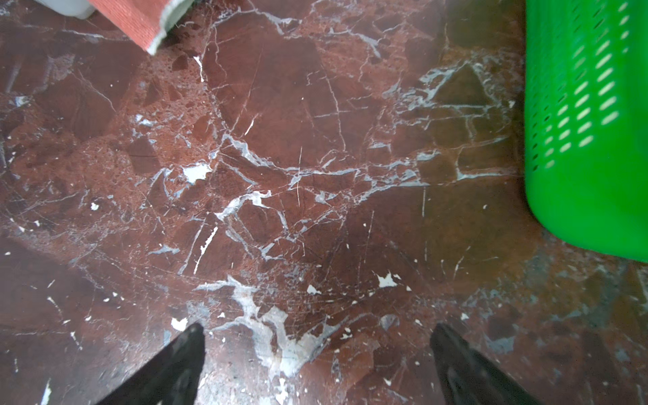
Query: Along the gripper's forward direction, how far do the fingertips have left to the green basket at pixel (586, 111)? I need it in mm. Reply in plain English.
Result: Estimated 58 millimetres.
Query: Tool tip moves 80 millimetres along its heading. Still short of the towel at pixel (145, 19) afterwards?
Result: Yep.
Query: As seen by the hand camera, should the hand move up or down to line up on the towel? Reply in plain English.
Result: It's up.
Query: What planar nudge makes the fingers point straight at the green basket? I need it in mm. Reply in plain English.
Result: 137 millimetres to the right and 75 millimetres up, roughly.
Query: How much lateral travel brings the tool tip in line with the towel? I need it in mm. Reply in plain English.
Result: 136 millimetres to the left to line up with the towel.
